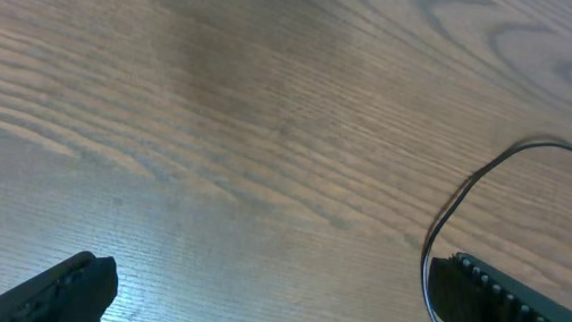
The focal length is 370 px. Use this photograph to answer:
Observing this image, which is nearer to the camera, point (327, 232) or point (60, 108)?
point (60, 108)

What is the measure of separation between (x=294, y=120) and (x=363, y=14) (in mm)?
132

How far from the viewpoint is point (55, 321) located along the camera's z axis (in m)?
0.080

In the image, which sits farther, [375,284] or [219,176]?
[375,284]

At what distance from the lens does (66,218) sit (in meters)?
0.283

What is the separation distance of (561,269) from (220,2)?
0.465m

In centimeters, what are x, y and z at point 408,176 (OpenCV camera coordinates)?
(12.1, 1.5, 37.2)

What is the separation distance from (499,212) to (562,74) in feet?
0.620

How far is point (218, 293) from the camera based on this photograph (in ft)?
1.036

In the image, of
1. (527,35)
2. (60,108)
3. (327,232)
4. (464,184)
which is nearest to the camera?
(60,108)

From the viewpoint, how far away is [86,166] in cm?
28.8

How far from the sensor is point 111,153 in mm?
294

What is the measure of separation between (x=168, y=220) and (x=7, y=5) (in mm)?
211

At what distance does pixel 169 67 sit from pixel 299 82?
0.382ft

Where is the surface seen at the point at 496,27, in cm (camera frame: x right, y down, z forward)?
(23.6, -15.0, 41.2)

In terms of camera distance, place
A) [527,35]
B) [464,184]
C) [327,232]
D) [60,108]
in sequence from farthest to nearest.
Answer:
1. [527,35]
2. [464,184]
3. [327,232]
4. [60,108]

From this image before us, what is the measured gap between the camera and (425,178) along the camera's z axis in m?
0.379

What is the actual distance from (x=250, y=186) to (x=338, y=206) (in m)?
0.087

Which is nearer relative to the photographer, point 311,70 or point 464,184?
point 311,70

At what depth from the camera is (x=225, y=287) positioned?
318 millimetres

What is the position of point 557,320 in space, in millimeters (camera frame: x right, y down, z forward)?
(47, 28, 66)

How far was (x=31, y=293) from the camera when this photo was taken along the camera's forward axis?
0.072 meters

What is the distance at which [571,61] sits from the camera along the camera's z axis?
44.3cm
